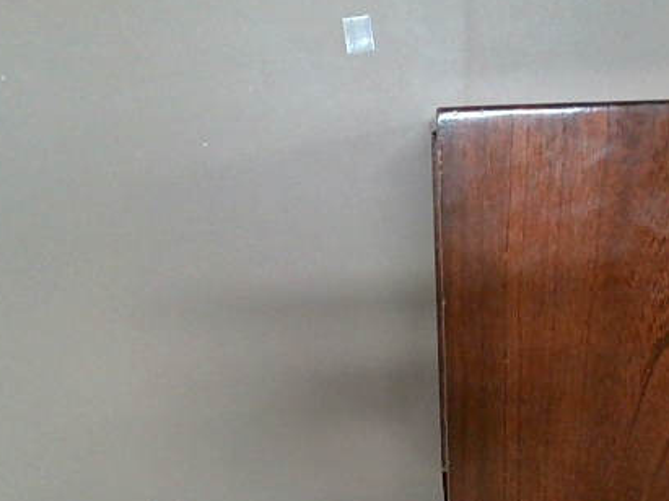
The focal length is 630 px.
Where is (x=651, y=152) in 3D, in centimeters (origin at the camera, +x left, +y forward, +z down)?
(-18.0, 34.2, -5.6)

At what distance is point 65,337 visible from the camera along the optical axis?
2.061 feet

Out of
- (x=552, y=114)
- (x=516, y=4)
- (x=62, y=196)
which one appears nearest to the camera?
(x=552, y=114)

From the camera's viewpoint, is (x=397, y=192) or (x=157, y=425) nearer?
(x=397, y=192)

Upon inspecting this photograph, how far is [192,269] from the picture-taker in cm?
60.3

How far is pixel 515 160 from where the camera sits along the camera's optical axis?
1.152 ft

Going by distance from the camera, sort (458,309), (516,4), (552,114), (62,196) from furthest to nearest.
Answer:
(62,196)
(516,4)
(458,309)
(552,114)

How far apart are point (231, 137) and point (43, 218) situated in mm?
192

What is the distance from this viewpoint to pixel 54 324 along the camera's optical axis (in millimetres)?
627

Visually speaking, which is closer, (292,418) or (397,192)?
(397,192)

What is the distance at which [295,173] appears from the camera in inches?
22.74

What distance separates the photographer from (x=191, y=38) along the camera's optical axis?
570mm

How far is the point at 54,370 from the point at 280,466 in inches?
9.31

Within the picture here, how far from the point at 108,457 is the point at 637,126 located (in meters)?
0.57

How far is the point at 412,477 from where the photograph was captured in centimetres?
61.1

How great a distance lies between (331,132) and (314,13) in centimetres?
10.0

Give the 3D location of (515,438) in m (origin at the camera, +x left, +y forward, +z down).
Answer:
(-0.113, 0.378, 0.117)

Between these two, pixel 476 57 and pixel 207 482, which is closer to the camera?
pixel 476 57

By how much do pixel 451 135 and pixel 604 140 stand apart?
0.284ft

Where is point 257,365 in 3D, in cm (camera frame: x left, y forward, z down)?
(7.2, 61.1, 11.0)

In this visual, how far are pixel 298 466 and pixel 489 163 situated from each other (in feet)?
1.30

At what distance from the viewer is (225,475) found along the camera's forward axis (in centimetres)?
63.3

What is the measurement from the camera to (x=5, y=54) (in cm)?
59.1
